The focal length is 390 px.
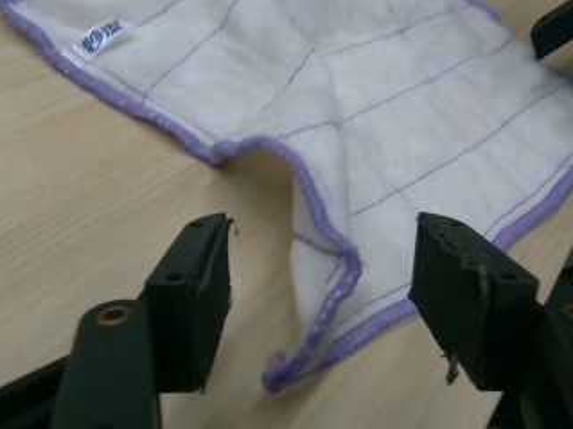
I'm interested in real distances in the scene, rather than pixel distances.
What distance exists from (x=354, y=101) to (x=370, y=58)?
0.152ft

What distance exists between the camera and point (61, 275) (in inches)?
4.80

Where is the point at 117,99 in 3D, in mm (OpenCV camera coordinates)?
(-73, -50, 169)

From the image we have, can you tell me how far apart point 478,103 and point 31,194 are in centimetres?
23.1

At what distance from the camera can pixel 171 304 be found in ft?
0.225

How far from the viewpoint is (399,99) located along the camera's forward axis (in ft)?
0.700

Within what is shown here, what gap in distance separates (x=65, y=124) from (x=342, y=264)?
0.399 ft

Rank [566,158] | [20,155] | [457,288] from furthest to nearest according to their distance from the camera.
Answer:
[566,158]
[20,155]
[457,288]

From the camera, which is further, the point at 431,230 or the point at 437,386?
the point at 437,386

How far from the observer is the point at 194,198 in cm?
14.9

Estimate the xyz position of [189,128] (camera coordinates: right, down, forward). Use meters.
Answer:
(-0.041, -0.037, 0.168)

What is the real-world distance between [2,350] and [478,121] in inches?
9.27

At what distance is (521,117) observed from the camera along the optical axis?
0.230m

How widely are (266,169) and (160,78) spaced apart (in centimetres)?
7.0

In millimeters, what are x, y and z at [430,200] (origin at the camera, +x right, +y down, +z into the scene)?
(65, -7, 175)

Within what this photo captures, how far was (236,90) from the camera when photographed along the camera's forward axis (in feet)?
0.620

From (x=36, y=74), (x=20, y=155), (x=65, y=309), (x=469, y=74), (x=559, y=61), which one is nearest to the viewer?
(x=65, y=309)

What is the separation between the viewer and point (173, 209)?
0.473 ft

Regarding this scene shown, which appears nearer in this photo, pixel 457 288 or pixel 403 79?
pixel 457 288

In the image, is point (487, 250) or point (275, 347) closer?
point (487, 250)

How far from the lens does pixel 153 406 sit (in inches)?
1.97

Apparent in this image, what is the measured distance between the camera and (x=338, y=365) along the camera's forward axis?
0.408 feet

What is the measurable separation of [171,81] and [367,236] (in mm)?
115
